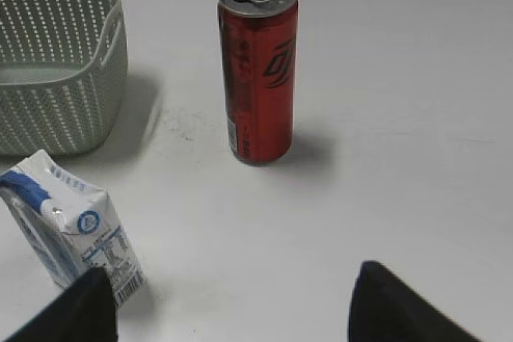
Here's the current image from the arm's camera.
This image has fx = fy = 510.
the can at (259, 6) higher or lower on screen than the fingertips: Higher.
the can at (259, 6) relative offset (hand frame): 0.021 m right, 0.051 m up, 0.245 m forward.
